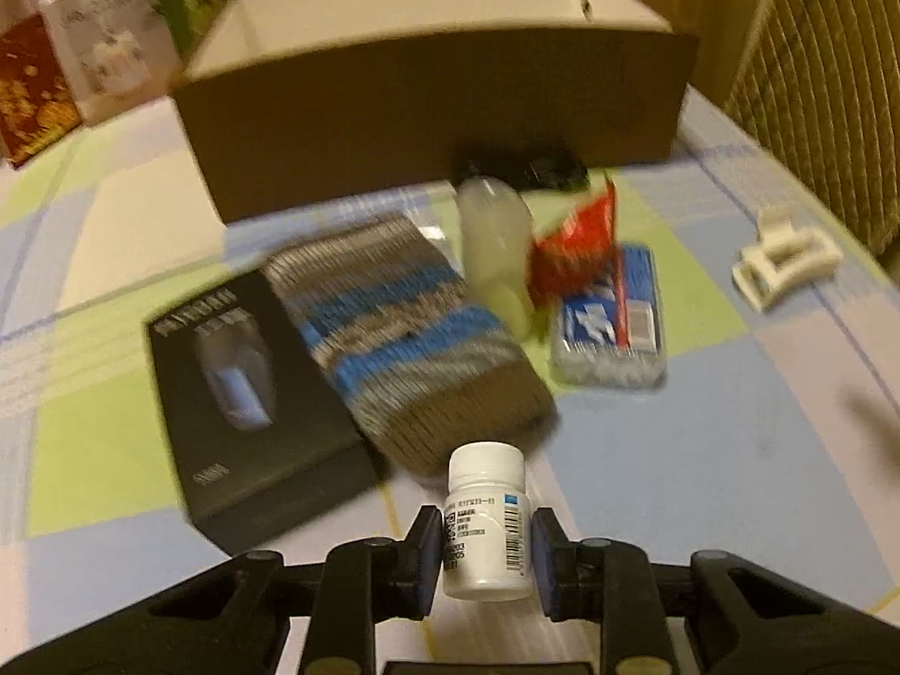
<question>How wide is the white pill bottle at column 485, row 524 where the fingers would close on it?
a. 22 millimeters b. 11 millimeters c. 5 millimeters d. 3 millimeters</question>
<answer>a.</answer>
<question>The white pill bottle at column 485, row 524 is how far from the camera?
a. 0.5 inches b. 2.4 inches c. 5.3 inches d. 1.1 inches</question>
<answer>c.</answer>
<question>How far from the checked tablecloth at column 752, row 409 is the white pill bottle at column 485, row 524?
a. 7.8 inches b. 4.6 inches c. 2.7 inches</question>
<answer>a.</answer>
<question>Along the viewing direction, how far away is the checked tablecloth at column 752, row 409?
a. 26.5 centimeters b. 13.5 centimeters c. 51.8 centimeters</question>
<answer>a.</answer>
